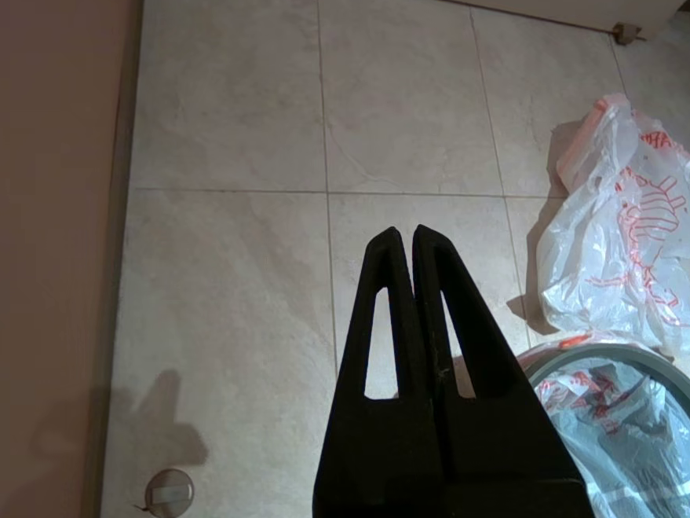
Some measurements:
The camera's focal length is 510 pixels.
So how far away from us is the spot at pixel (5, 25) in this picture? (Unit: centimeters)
46.5 centimeters

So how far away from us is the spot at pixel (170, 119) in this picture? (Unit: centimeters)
86.3 centimeters

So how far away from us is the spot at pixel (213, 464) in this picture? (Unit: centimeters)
68.2 centimeters

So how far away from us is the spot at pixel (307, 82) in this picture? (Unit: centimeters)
93.5 centimeters

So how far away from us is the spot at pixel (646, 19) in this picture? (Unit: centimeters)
104.8 centimeters

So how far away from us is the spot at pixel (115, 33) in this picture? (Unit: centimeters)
77.5 centimeters

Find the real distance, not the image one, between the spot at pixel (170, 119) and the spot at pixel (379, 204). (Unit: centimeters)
37.6 centimeters

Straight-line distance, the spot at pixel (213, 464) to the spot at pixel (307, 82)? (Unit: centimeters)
65.5 centimeters

